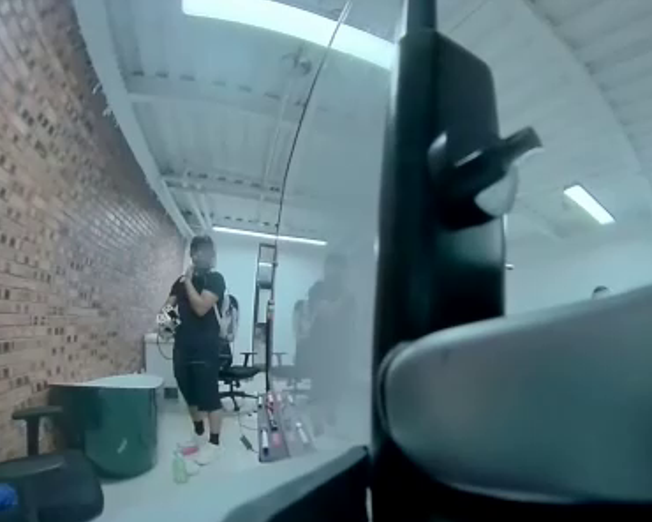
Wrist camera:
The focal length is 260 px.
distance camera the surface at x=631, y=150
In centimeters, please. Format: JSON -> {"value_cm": 119.6}
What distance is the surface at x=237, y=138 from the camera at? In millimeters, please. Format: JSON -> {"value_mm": 2428}
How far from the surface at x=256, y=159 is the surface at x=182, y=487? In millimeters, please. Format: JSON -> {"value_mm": 2668}
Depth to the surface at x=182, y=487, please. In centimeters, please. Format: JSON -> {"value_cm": 111.4}
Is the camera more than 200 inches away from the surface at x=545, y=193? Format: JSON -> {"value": false}
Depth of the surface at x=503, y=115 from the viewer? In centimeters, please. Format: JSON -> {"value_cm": 158.4}
